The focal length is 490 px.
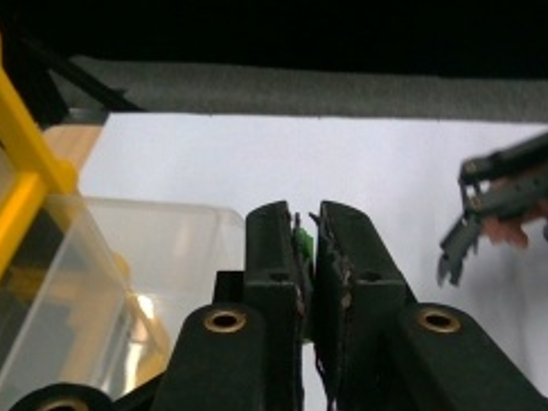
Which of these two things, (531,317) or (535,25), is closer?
(531,317)

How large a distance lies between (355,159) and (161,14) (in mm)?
1072

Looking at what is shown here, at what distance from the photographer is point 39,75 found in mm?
1276

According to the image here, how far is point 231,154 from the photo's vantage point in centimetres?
52.4

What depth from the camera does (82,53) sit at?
1.53m

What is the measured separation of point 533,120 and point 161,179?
109.9 cm

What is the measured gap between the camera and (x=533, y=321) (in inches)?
14.94

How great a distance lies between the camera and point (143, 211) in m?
0.22

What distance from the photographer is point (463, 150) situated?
0.50m

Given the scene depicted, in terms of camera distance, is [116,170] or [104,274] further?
[116,170]

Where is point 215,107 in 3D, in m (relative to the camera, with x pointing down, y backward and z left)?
(-0.280, -1.407, 0.169)

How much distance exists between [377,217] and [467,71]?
1.05 metres

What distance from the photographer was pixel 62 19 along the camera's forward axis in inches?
56.41

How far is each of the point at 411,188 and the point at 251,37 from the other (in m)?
1.03

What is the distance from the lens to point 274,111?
4.522 feet

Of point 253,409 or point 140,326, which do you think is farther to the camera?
point 140,326

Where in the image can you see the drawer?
(156,256)

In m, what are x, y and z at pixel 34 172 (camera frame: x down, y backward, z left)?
(-0.015, -0.216, 0.108)
